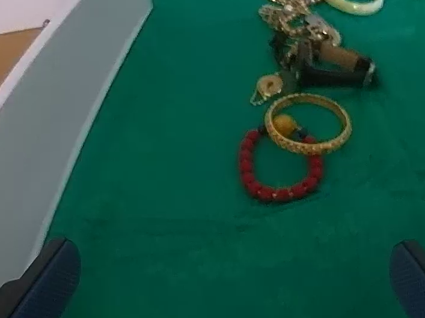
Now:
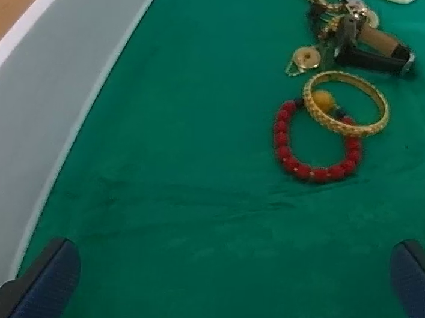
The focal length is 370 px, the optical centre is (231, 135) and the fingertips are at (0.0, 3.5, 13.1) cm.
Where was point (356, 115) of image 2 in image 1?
[317, 133]
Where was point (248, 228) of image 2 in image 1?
[217, 252]
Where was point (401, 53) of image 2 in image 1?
[363, 65]
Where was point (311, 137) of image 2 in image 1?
[273, 161]
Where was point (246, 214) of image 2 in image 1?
[215, 239]
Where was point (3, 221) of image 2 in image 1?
[5, 261]
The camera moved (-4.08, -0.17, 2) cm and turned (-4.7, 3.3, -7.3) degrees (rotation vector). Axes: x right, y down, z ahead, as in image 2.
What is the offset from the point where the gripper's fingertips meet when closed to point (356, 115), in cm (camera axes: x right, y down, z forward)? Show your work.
Match in image 1: (317, 133)
Lens distortion: small
Corrected for the turn = (317, 133) rotated by (4.7, -3.3, 7.3) degrees = (297, 112)
Disparity in x = 297 − 356 = -59 px
Pixels from centre = 297 − 231 = 66 px
Depth = (focal length × move right − pixels from centre × move ahead) / disparity = (370 × (-4.08) − 66 × 2) / (-59) = (-1509.6 − 132) / (-59) = -1641.6 / (-59) = 27.8 cm
Right of the camera ≈ 9.8 cm
Down from the camera ≈ -1.6 cm
Offset = (right, down, depth) − fingertips = (9.8, -1.6, 27.8) − (0.0, 3.5, 13.1) = (9.8, -5.1, 14.7) cm
Between the fingers? no
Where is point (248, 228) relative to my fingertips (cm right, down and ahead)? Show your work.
Match in image 1: (217, 252)
Lens distortion: small
Corrected for the turn = (217, 252) rotated by (4.7, -3.3, 7.3) degrees = (184, 216)
Disparity in x = 184 − 248 = -64 px
Pixels from centre = 184 − 231 = -47 px
Depth = (focal length × move right − pixels from centre × move ahead) / disparity = (370 × (-4.08) − (-47) × 2) / (-64) = (-1509.6 − (-94)) / (-64) = -1415.6 / (-64) = 22.1 cm
Right of the camera = (x − centre x) × depth / focal length = (248 − 231) × 22.1 / 370 = 1.0 cm
Down from the camera = (y − centre y) × depth / focal length = (228 − 135) × 22.1 / 370 = 5.6 cm
Offset = (right, down, depth) − fingertips = (1.0, 5.6, 22.1) − (0.0, 3.5, 13.1) = (1.0, 2.1, 9.0) cm
Between the fingers? no
